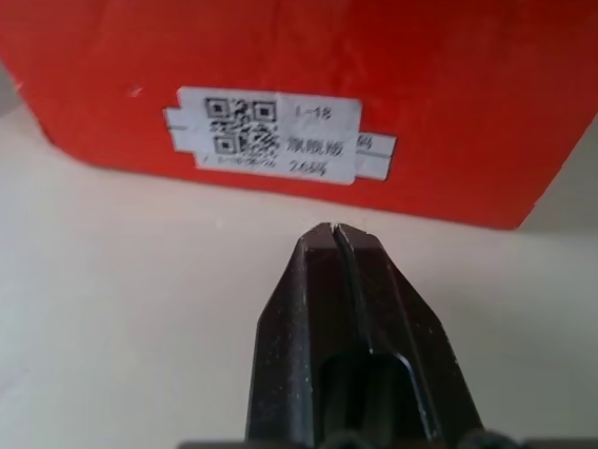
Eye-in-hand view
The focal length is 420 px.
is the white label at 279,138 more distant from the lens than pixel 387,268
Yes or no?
yes
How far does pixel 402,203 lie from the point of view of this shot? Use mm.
134 millimeters
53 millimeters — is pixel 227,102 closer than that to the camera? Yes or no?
no
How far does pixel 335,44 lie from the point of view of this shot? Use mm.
97 millimeters
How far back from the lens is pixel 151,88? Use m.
0.121 meters
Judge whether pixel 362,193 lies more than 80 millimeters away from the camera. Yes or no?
yes
